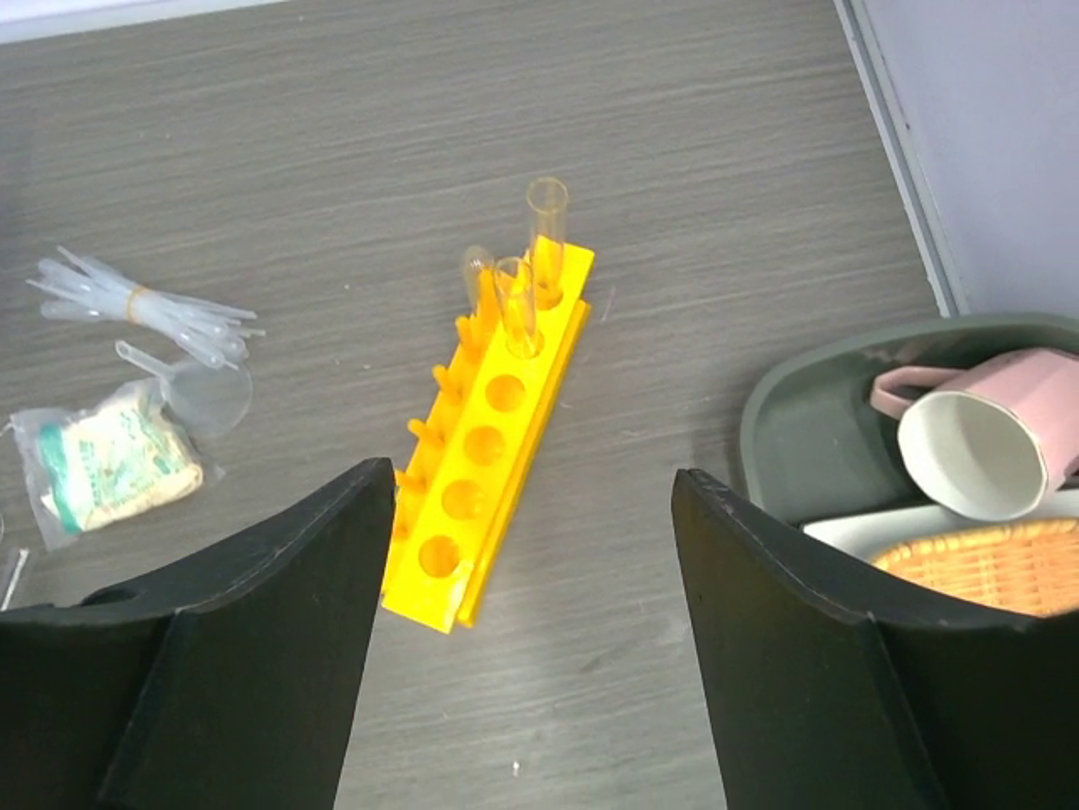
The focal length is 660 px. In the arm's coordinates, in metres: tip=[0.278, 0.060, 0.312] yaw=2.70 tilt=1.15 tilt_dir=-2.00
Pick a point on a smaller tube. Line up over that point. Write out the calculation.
Smaller tube: pixel (515, 287)
Spot straight below the gripper: (553, 554)
Gap right in the picture: about -0.019 m
Gap up in the picture: about 0.135 m
Picture right, in the arm's axes = (cos(yaw), sin(yaw)) = (cos(2.70), sin(2.70)) = (-0.904, 0.427)
Picture up, in the arm's axes = (-sin(yaw), cos(yaw)) = (-0.427, -0.904)
Move = gap right * picture right + gap up * picture up = -0.019 * (-0.904, 0.427) + 0.135 * (-0.427, -0.904) = (-0.040, -0.130) m
Target = tip + move = (0.278, 0.060) + (-0.040, -0.130) = (0.238, -0.070) m
Length of the move = sqrt((-0.040)^2 + (-0.130)^2) = 0.136 m
Lined up already (within 0.02 m)? 0.136 >= 0.02, so no
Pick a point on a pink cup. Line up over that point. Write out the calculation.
Pink cup: pixel (990, 439)
Spot straight below the gripper: (553, 554)
Gap right in the picture: about 0.260 m
Gap up in the picture: about 0.063 m
Picture right, in the arm's axes = (cos(yaw), sin(yaw)) = (cos(2.70), sin(2.70)) = (-0.904, 0.427)
Picture up, in the arm's axes = (-sin(yaw), cos(yaw)) = (-0.427, -0.904)
Move = gap right * picture right + gap up * picture up = 0.260 * (-0.904, 0.427) + 0.063 * (-0.427, -0.904) = (-0.262, 0.054) m
Target = tip + move = (0.278, 0.060) + (-0.262, 0.054) = (0.016, 0.114) m
Length of the move = sqrt((-0.262)^2 + 0.054^2) = 0.268 m
Lined up already (within 0.02 m)? 0.268 >= 0.02, so no
